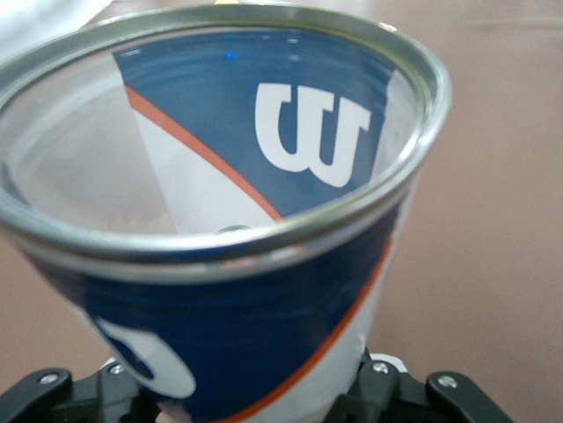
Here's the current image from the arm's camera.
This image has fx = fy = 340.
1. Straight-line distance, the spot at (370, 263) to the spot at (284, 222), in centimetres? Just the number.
3.1
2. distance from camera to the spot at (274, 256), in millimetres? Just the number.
58
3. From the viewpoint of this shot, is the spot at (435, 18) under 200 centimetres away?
Yes
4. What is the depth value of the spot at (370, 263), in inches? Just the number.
3.2
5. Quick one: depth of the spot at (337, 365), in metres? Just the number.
0.102
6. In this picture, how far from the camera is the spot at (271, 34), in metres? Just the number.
0.134
